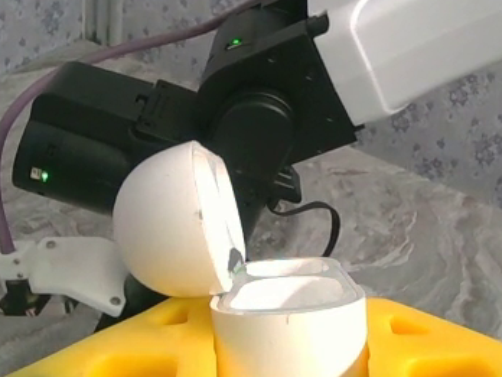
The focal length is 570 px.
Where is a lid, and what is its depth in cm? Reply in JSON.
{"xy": [178, 228], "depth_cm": 7.2}
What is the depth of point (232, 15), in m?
0.293
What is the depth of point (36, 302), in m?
0.318
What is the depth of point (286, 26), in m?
0.255
